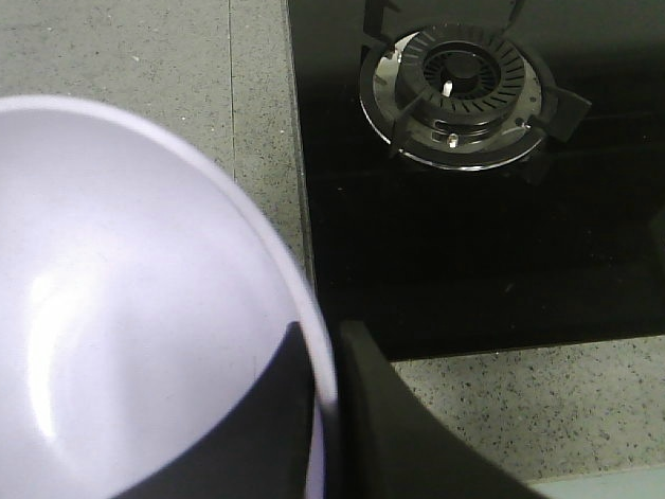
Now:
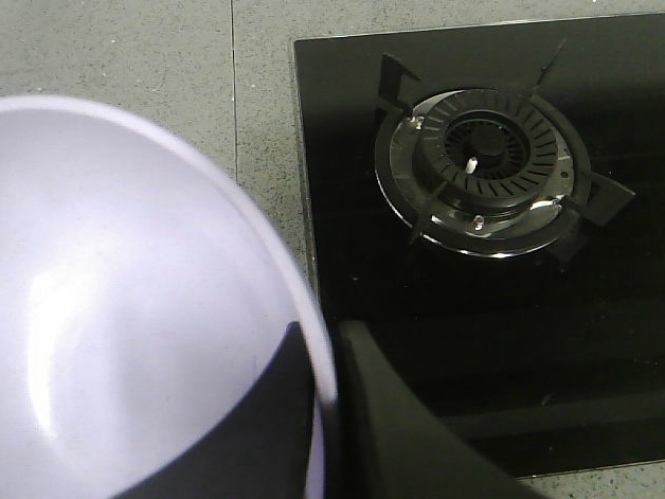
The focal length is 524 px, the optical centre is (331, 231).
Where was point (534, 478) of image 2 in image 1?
[498, 352]
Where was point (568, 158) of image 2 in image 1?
[536, 85]
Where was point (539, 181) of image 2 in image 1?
[508, 100]
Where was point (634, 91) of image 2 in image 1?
[601, 30]
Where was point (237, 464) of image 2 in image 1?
on the gripper
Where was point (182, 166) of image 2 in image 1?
moved
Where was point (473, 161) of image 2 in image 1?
[449, 84]
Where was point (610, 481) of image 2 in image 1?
[567, 357]
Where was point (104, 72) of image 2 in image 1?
[108, 15]
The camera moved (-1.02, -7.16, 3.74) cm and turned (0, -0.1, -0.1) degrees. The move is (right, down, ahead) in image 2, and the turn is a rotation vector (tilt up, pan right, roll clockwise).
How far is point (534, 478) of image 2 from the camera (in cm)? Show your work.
Match in image 1: (498, 352)
Lens distortion: small
Corrected for the turn = (498, 352) rotated by (0, 0.1, 0.1) degrees = (499, 352)
Shift in y = 352 - 478 = -126 px
Pixels from centre = 352 - 231 = 121 px
Depth = (focal length × move down - pixels from centre × move ahead) / shift = (524 × (-7.16) - 121 × 3.74) / (-126) = (-3751.84 - 452.54) / (-126) = -4204.38 / (-126) = 33.4 cm
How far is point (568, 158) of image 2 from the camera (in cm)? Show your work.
Match in image 1: (536, 85)
Lens distortion: small
Corrected for the turn = (536, 85) rotated by (0, 0.1, 0.1) degrees = (537, 85)
Shift in y = 85 - 158 = -73 px
Pixels from centre = 85 - 231 = -146 px
Depth = (focal length × move down - pixels from centre × move ahead) / shift = (524 × (-7.16) - (-146) × 3.74) / (-73) = (-3751.84 - (-546.04)) / (-73) = -3205.8 / (-73) = 43.9 cm
